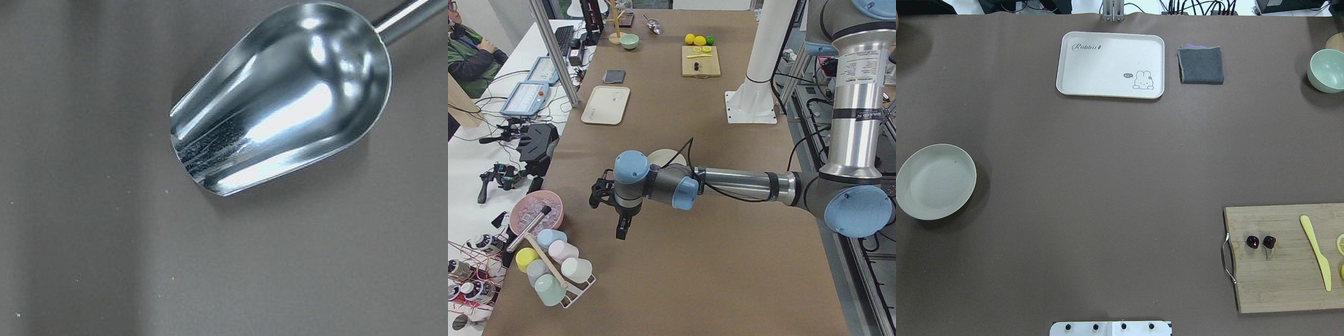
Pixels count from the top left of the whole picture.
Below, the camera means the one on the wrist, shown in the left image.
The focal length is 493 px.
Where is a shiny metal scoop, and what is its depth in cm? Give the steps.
Pixel: (285, 99)
Edge pixels: (322, 1), (376, 121)
Size in the image = sqrt((376 - 322)^2 + (121 - 1)^2) = 132 px
True size ≈ 8.1 cm
Distance = focal length * true size / size in the image = 493 * 8.1 / 132 = 30.3 cm
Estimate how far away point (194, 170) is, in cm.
34.2
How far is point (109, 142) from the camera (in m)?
0.357
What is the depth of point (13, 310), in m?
0.364
